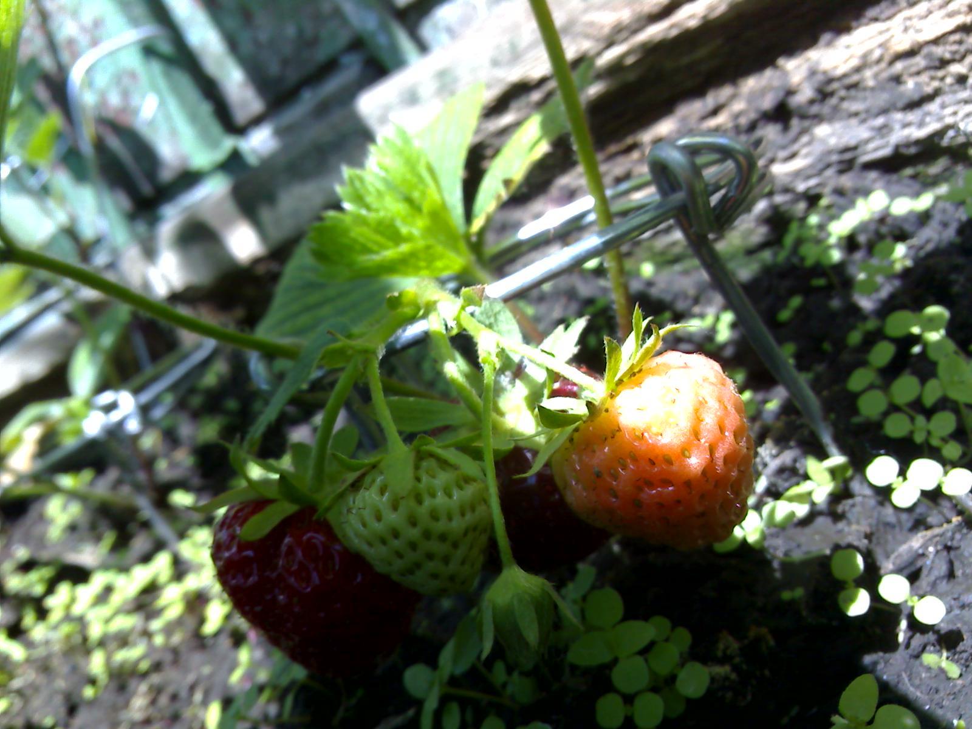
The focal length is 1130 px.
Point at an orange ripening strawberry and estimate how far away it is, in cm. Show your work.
Location: (662, 455)
Edge pixels: (584, 519), (738, 395)
Size in the image = sqrt((738 - 584)^2 + (519 - 395)^2) = 198 px
Physical size: about 3.0 cm
Distance = focal length * physical size / size in the image = 1130 * 3.0 / 198 = 17.1 cm
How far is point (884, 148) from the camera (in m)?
0.258
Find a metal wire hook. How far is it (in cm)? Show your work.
Location: (715, 220)
Edge pixels: (680, 141), (829, 453)
Size in the image = sqrt((829 - 680)^2 + (453 - 141)^2) = 346 px
Physical size: about 6.0 cm
Distance = focal length * physical size / size in the image = 1130 * 6.0 / 346 = 19.6 cm
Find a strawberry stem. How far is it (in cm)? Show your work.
Location: (491, 463)
Edge pixels: (483, 348), (505, 568)
Size in the image = sqrt((505 - 483)^2 + (568 - 348)^2) = 221 px
Physical size: about 3.3 cm
Distance = focal length * physical size / size in the image = 1130 * 3.3 / 221 = 16.9 cm
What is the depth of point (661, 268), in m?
0.293
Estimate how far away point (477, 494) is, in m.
0.178
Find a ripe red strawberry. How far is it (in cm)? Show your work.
Location: (310, 593)
Edge pixels: (215, 529), (393, 647)
Size in the image = sqrt((393 - 215)^2 + (647 - 529)^2) = 214 px
Physical size: about 3.7 cm
Distance = focal length * physical size / size in the image = 1130 * 3.7 / 214 = 19.5 cm
